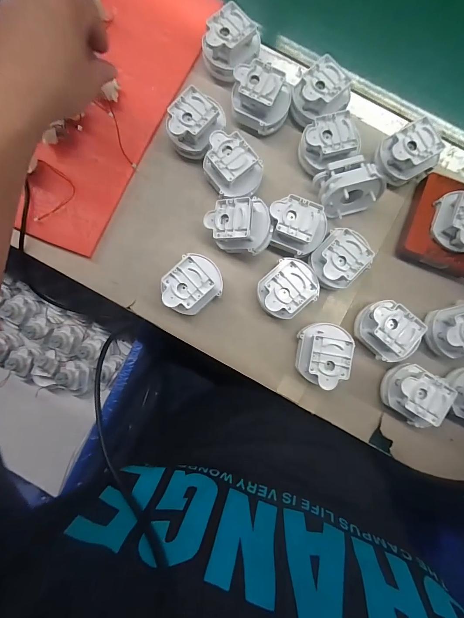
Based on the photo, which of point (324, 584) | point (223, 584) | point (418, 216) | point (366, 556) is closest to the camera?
point (223, 584)

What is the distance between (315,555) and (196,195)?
1.236 ft

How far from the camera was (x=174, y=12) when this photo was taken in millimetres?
394

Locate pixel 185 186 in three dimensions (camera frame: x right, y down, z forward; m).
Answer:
(-0.058, -0.155, 0.393)

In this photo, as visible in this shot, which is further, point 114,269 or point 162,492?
point 114,269

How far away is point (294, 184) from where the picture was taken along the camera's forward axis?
0.392 meters

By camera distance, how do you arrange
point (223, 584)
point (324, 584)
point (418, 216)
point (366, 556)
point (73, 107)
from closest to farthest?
point (223, 584), point (324, 584), point (366, 556), point (73, 107), point (418, 216)

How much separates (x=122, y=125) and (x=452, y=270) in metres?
0.442

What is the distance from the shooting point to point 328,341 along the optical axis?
0.335 metres

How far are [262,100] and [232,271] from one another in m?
0.197

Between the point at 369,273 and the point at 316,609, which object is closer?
the point at 316,609

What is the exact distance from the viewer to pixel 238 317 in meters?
0.388

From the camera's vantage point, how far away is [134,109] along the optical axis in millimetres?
388

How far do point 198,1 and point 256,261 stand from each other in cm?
34.4

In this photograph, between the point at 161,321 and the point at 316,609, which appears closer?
the point at 316,609

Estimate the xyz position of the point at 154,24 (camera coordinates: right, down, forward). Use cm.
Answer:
(-9.9, -36.2, 39.2)

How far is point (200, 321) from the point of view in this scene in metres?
0.382

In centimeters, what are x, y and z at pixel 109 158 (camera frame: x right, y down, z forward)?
(-15.3, -18.9, 38.7)

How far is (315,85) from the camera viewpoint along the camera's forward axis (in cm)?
35.1

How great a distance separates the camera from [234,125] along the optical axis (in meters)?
0.395

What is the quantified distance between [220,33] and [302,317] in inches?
13.50

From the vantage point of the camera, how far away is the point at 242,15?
0.354 meters

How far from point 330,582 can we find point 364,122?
0.478 metres
